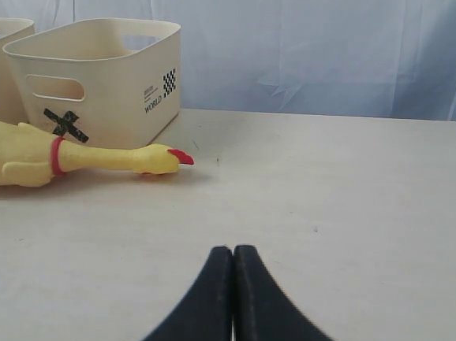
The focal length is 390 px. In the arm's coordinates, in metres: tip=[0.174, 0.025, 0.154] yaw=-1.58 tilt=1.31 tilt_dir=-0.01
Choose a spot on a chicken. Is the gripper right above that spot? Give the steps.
Chicken: pixel (23, 155)
Going straight down, the gripper lands: below the image
Offset right in the image ≈ -0.236 m
Offset up in the image ≈ 0.299 m
Image right, in the arm's axes = (cos(yaw), sin(yaw)) = (cos(-1.58), sin(-1.58)) = (-0.009, -1.000)
Image up, in the arm's axes = (-sin(yaw), cos(yaw)) = (1.000, -0.009)
Move = offset right × image right + offset up × image up = -0.236 × (-0.009, -1.000) + 0.299 × (1.000, -0.009) = (0.301, 0.233) m
Goal = tip + move = (0.174, 0.025) + (0.301, 0.233) = (0.475, 0.258) m
Distance to move = √(0.301² + 0.233²) = 0.381 m
Lined up (within 0.02 m)? 0.381 ≥ 0.02, so no
